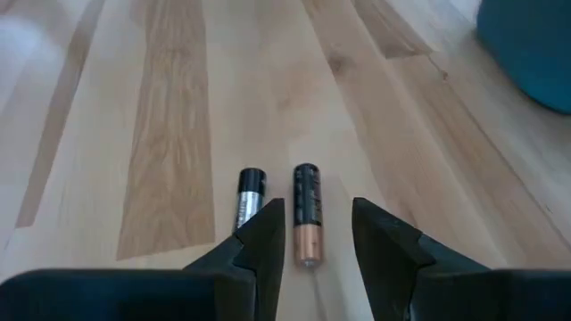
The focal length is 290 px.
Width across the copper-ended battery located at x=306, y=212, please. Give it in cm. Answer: about 1.3 cm
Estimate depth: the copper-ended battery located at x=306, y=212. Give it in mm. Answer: about 137 mm
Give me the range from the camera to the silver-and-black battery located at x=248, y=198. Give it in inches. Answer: about 5.4 in
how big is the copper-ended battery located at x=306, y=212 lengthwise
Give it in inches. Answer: about 2.0 in
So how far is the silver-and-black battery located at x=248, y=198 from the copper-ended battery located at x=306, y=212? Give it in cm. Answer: about 2.8 cm
